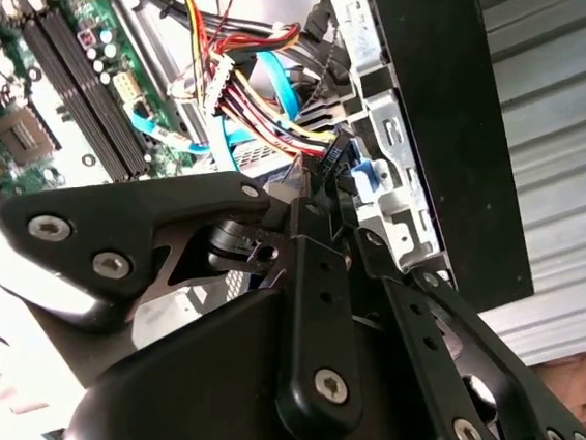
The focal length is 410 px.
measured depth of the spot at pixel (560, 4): 29.5cm
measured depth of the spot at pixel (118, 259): 7.3cm
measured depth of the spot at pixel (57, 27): 28.8cm
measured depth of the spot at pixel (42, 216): 7.2cm
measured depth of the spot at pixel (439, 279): 12.6cm
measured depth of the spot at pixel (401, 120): 16.9cm
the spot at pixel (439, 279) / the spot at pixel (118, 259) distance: 9.3cm
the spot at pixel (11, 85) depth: 31.0cm
